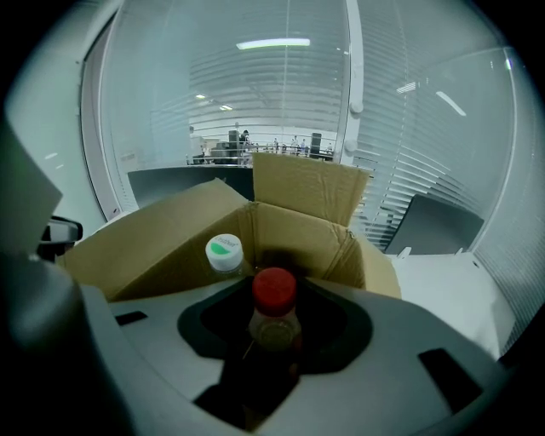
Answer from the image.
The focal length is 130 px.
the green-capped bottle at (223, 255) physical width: 3 cm
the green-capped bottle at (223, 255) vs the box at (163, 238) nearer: The green-capped bottle
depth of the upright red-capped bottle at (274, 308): 8 cm
